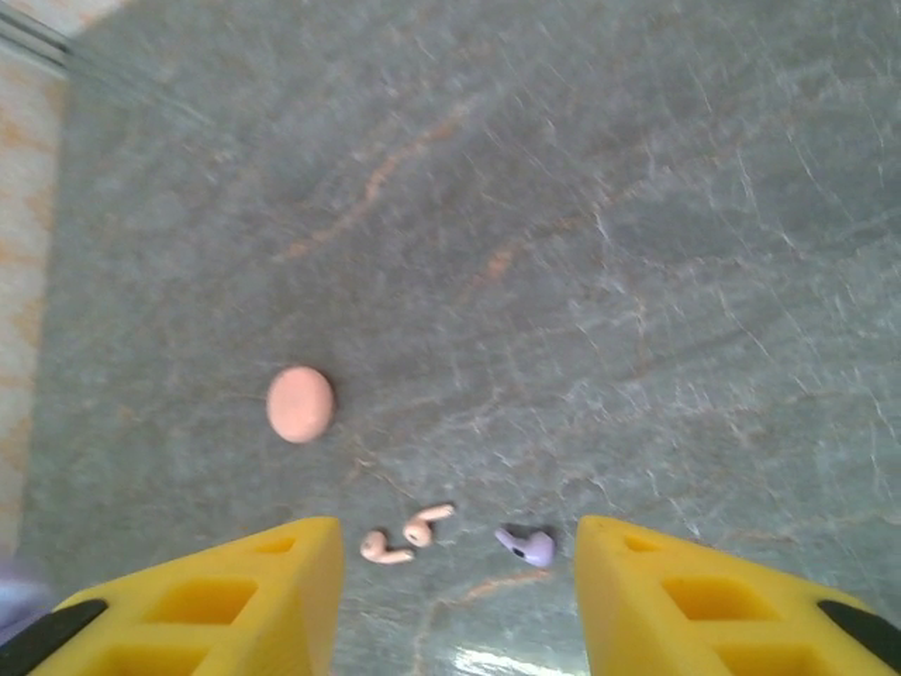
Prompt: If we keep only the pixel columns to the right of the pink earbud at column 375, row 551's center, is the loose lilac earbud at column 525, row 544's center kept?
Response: yes

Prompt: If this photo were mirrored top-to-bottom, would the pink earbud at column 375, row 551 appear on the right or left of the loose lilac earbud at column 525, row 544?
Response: left

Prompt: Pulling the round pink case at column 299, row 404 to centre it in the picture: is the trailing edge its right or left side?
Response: left

